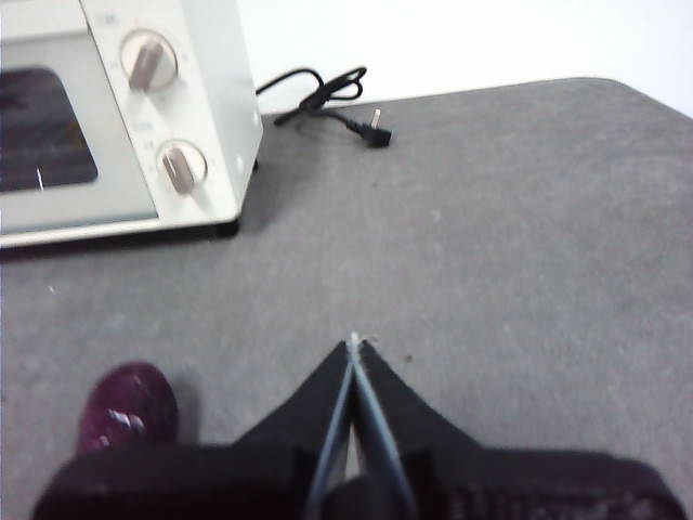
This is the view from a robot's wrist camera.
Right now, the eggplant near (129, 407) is 15.7 cm from the gripper tips.
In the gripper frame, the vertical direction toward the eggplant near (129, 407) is down.
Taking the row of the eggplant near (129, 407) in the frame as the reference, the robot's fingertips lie above it.
